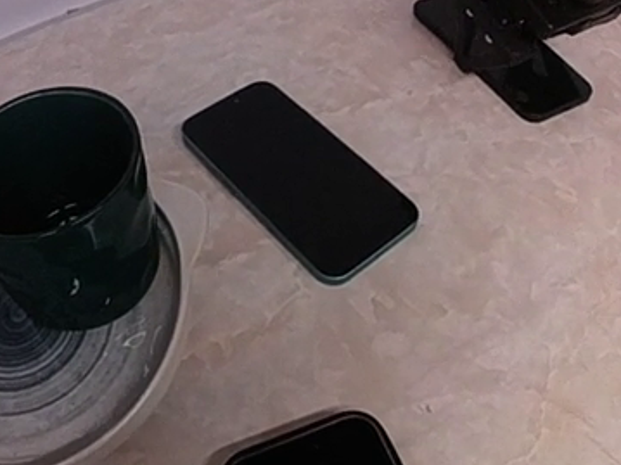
> What's the z-distance of the grey plate @ <25, 393> from the camera?
Measured from the camera, the grey plate @ <25, 393> is 0.265m away.
> camera to the surface at <134, 187> distance pls
The range from the camera to the surface at <134, 187> is 0.244m.
> What is the distance between the grey plate @ <25, 393> and the surface at <210, 448>, measured point to point?
The direct distance between the grey plate @ <25, 393> and the surface at <210, 448> works out to 0.094m.
> Is the surface at <210, 448> less than 0.54m away from where the picture was taken? Return a boolean.
True
> does the camera sit more than 0.55m from the surface at <594, 431>
Return a boolean.
False
> Check: the surface at <549, 401> nearer than 0.4m to camera? Return a boolean.
True
> How far away from the viewer does the surface at <497, 462> sit?
The distance from the camera to the surface at <497, 462> is 0.261m.
> What distance separates the surface at <552, 147> from the camera?
From where the picture was taken, the surface at <552, 147> is about 0.381m away.
